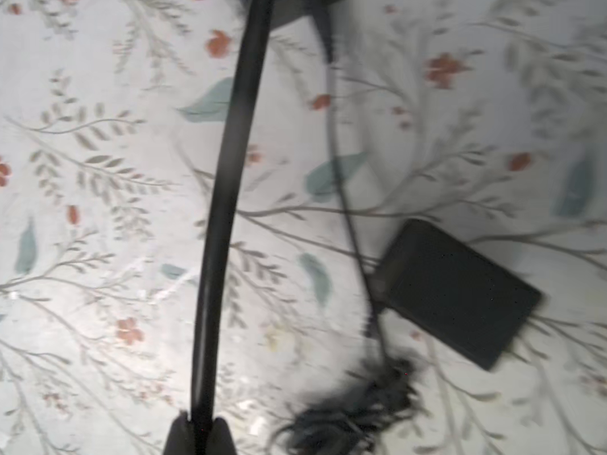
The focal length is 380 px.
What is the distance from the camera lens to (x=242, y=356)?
0.610 ft

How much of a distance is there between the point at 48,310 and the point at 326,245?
14.5cm

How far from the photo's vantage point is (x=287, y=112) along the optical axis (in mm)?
177

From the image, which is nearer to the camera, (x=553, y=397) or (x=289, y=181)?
(x=289, y=181)

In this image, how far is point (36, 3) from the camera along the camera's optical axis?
159 millimetres

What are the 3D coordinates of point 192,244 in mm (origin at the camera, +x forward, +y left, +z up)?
(178, 54, -8)

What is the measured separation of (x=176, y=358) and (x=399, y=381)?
10.4 centimetres

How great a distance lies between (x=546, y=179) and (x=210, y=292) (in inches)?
6.31

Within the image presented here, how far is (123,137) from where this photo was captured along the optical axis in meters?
0.17

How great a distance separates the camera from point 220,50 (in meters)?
0.17

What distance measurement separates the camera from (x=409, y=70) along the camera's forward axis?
180 mm

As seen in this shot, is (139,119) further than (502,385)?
No

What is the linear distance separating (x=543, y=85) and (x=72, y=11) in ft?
0.69

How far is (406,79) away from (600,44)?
2.81 inches

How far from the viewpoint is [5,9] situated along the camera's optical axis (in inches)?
6.20

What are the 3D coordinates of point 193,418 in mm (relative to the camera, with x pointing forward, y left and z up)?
(87, 26, -42)

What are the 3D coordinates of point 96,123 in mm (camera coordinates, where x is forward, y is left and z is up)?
(168, 101, 48)

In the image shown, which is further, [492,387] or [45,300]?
[492,387]

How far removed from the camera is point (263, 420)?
0.624ft

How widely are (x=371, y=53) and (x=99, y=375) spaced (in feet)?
0.64

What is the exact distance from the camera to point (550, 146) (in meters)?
0.19
